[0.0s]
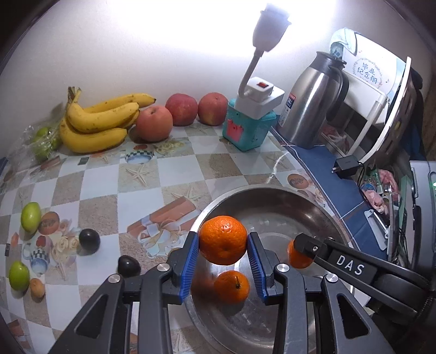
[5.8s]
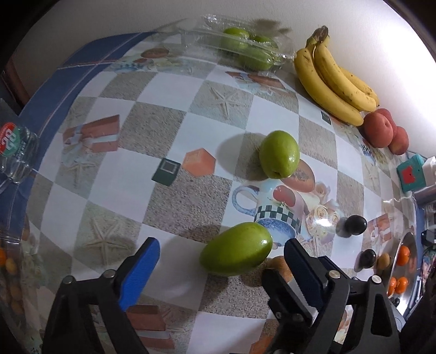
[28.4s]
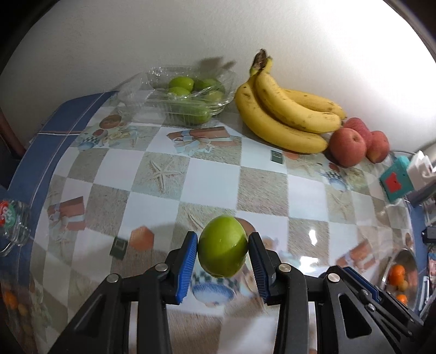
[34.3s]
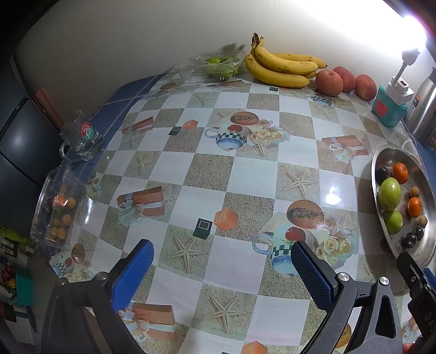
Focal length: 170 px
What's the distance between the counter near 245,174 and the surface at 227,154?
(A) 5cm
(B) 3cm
A
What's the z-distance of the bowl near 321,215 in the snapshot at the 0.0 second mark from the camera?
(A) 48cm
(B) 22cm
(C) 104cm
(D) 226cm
B
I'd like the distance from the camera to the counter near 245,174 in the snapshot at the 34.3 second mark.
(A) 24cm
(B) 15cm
A
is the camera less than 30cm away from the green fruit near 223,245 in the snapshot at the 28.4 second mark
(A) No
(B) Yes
B
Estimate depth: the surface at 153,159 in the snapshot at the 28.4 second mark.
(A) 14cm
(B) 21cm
B
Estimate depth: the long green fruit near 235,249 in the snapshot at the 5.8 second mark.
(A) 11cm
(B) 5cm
A
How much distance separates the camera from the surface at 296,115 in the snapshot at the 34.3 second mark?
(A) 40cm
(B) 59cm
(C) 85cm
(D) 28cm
D
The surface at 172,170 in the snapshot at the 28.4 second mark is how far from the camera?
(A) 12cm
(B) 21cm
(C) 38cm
B
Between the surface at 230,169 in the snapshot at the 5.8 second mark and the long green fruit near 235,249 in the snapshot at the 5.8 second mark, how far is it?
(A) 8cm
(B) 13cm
A
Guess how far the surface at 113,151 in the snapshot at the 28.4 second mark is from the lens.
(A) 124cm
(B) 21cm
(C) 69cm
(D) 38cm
B
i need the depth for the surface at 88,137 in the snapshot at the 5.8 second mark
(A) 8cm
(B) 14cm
B
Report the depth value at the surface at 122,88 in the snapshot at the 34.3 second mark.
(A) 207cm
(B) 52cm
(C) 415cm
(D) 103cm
B
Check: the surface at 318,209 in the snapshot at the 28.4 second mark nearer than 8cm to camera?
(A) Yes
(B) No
B
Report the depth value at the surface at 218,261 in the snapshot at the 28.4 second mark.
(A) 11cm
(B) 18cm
A
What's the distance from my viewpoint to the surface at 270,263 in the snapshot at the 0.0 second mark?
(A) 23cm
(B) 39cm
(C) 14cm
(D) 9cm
D
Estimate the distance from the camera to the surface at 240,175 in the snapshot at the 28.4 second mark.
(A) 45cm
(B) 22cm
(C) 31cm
B
